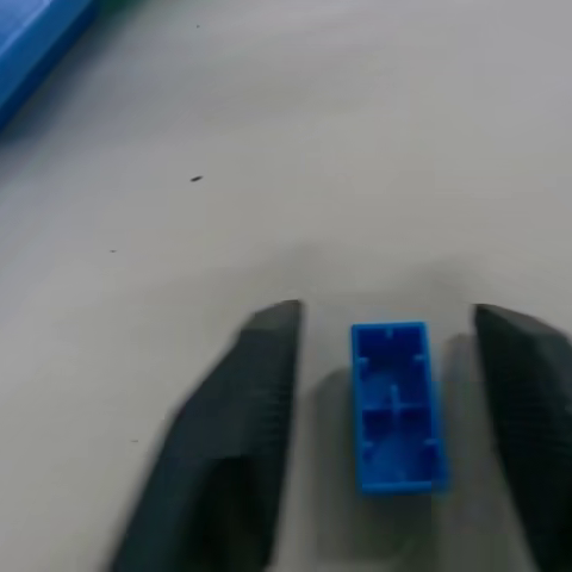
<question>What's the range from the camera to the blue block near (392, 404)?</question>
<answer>3.7 in</answer>
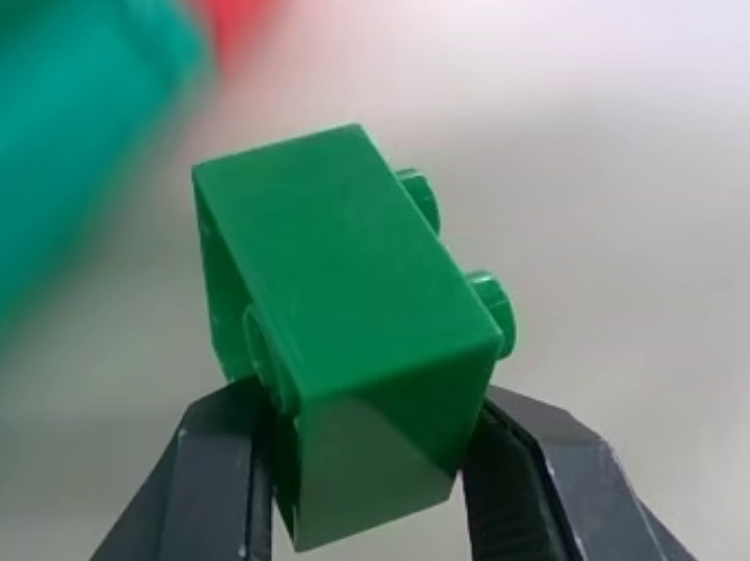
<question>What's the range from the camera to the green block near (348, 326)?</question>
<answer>3.2 in</answer>
